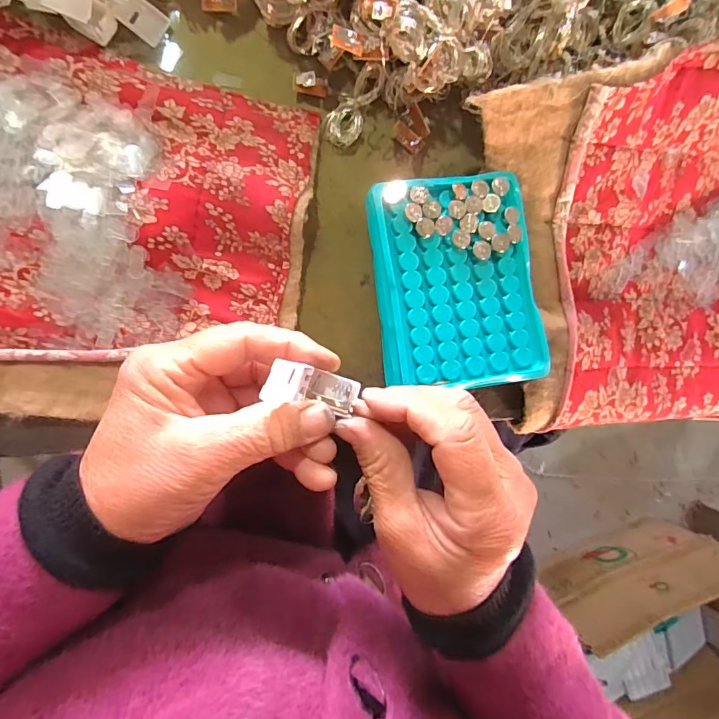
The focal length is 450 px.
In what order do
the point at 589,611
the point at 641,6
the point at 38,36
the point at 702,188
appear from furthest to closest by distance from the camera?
the point at 589,611
the point at 702,188
the point at 641,6
the point at 38,36

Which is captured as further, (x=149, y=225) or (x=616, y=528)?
(x=616, y=528)

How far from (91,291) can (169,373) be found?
0.332 ft

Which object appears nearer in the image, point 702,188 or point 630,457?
point 702,188

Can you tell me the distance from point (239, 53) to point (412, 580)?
1.054 ft

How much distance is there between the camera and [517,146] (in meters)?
0.278

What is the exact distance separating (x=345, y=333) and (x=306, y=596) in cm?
15.9

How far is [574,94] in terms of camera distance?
0.258m

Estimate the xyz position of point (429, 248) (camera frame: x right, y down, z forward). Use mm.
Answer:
(43, -69, 273)

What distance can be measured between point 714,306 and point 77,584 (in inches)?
16.56

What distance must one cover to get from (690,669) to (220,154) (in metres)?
1.295

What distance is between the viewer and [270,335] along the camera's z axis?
0.688 ft

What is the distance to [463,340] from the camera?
27.7cm

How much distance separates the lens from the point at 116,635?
0.218 m

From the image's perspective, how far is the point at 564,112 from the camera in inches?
10.37

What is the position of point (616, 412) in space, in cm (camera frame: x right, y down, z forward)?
(17.8, 3.5, 31.4)

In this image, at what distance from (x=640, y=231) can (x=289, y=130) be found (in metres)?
0.252

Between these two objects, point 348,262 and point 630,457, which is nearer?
point 348,262

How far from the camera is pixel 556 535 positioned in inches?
44.34

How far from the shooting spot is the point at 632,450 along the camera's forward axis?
1123 mm

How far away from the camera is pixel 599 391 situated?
307mm

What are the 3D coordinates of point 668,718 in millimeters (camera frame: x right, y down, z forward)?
(636, 734, 959)

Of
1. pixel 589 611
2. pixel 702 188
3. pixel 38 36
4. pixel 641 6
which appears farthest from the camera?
pixel 589 611
